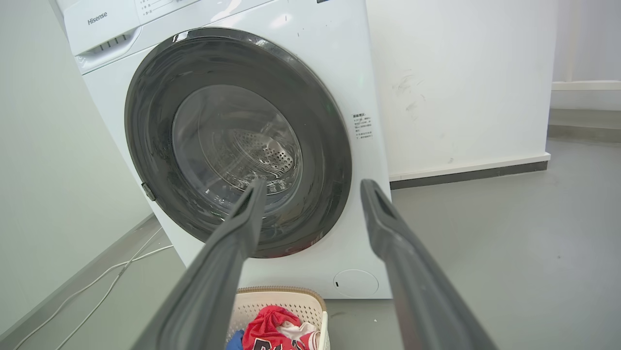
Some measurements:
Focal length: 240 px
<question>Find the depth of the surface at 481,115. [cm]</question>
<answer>approx. 91.5 centimetres</answer>
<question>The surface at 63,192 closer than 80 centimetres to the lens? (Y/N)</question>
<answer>N</answer>
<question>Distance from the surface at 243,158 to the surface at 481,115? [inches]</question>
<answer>approx. 35.9 inches</answer>
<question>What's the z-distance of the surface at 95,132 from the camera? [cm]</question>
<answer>approx. 114.9 centimetres</answer>
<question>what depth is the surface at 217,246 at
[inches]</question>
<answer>approx. 2.9 inches</answer>
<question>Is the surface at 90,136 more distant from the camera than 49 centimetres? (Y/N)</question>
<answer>Y</answer>
